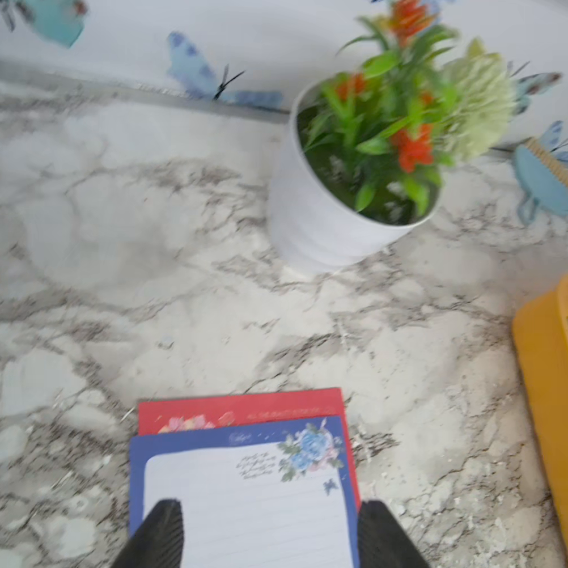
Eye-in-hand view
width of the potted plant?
Around 17.0 cm
